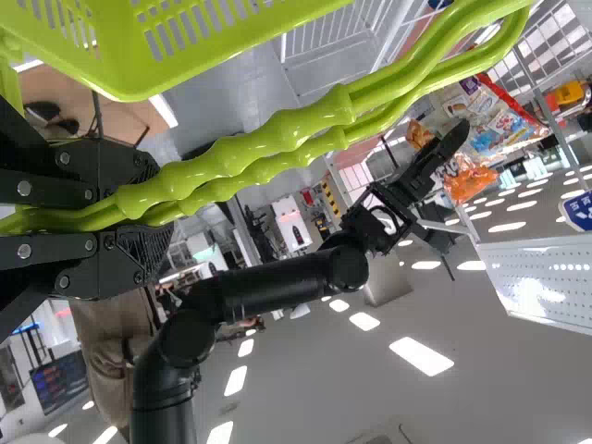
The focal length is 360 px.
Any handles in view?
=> yep
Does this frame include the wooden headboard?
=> nope
